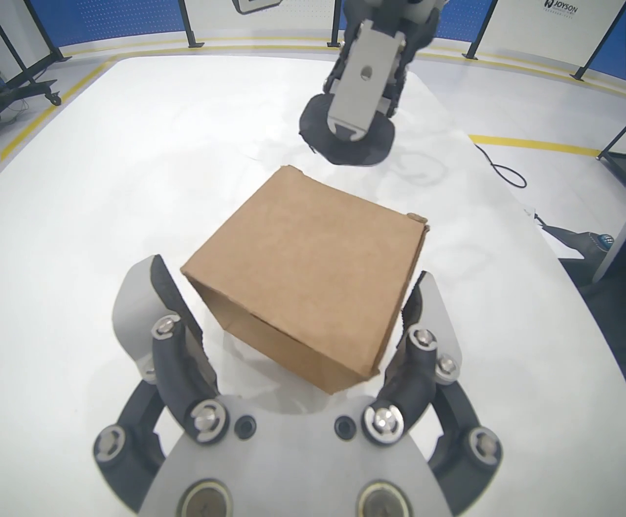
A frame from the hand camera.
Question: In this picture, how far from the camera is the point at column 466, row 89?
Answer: 1850 mm.

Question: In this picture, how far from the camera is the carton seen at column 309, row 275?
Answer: 89 mm.

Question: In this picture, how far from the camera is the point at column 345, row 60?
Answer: 150 mm.

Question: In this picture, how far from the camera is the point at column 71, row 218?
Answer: 206 mm.

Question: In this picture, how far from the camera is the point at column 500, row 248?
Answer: 214 mm.

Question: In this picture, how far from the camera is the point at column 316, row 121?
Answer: 160 mm.

